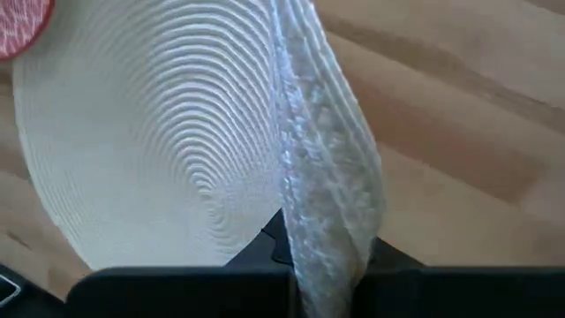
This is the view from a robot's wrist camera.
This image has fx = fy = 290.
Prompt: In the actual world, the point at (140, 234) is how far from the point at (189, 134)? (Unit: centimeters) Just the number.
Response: 11

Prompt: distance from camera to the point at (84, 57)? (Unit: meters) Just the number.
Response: 0.20

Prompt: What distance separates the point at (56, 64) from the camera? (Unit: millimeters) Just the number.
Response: 208

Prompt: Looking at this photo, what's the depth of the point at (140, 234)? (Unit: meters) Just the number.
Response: 0.24

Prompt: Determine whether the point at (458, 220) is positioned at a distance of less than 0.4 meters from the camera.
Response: yes

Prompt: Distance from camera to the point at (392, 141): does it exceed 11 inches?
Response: no

